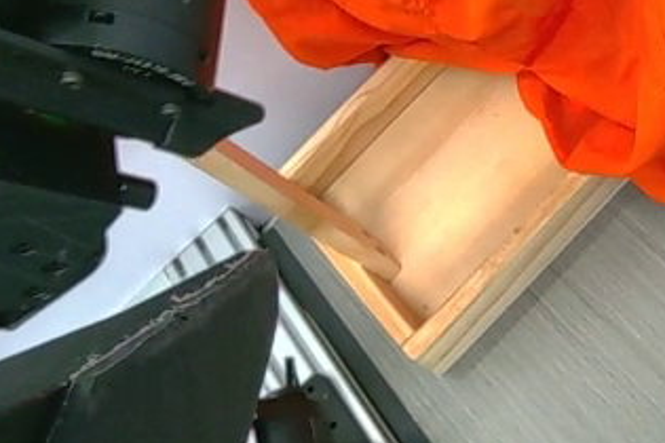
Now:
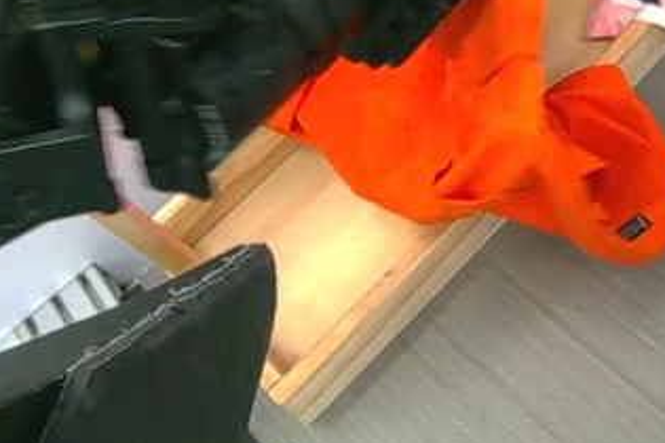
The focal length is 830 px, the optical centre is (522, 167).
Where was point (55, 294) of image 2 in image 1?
[198, 236]
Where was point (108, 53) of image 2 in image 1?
moved
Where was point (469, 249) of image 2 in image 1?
[596, 205]
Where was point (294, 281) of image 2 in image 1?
[422, 232]
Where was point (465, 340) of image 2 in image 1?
[595, 297]
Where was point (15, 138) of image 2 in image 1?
moved
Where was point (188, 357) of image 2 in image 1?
on the gripper
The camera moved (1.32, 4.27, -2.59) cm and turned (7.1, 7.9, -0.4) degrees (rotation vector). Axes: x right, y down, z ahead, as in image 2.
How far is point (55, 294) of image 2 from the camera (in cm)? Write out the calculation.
Same point in image 1: (198, 236)
Lens distortion: small
Without the rotation = (198, 236) rotated by (-7.1, -7.9, 0.4) degrees = (49, 347)
Shift in y = 347 − 294 = 53 px
Pixels from centre = 347 − 167 = 180 px
Depth = (focal length × move down − pixels from centre × move ahead) / shift = (830 × 4.27 − 180 × (-2.59)) / 53 = (3544.1 − (-466.2)) / 53 = 4010.3 / 53 = 75.7 cm
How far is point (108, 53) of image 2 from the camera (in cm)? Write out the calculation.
Same point in image 1: it moved, so can't triangulate
Estimated depth ≈ 25.8 cm
